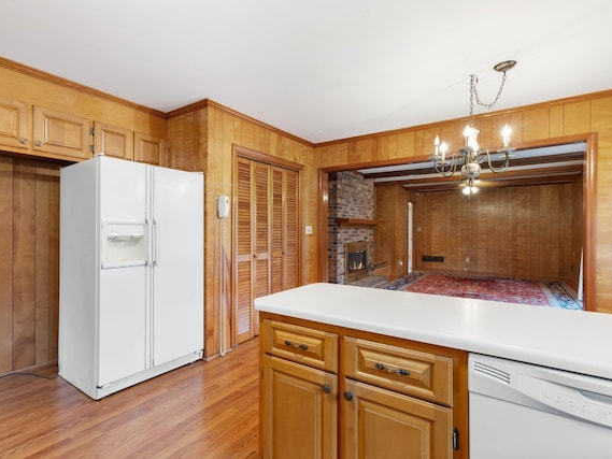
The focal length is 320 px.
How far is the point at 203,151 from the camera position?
296 centimetres

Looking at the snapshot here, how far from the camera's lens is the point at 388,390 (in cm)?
123

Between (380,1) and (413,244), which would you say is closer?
(380,1)

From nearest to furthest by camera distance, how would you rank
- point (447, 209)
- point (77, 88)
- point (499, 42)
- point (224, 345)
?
point (499, 42)
point (77, 88)
point (224, 345)
point (447, 209)

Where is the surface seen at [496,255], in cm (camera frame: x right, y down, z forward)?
(492, 67, 852)

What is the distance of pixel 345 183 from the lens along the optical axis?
5747 millimetres

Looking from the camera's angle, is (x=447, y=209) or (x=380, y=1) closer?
(x=380, y=1)

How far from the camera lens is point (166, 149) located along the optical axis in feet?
10.5

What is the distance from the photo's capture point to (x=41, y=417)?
1.98 meters

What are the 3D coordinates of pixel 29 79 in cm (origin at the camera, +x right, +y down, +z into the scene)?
(-208, -113, 228)

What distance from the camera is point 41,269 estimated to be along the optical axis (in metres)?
2.67

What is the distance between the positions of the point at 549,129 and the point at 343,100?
198 cm

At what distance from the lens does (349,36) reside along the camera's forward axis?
80.2 inches

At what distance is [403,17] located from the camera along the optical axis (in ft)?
6.13

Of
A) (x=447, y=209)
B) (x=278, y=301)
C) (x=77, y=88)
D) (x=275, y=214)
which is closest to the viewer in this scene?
(x=278, y=301)

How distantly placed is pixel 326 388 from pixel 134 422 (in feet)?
4.78

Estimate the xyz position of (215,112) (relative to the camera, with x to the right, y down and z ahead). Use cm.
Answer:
(-88, -113, 301)

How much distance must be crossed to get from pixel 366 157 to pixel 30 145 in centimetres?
340

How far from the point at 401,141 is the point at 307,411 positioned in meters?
3.30

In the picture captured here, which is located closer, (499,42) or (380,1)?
(380,1)

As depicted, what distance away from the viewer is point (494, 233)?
8561 millimetres

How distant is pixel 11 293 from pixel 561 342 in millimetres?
3562

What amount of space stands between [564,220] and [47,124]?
9.75 metres
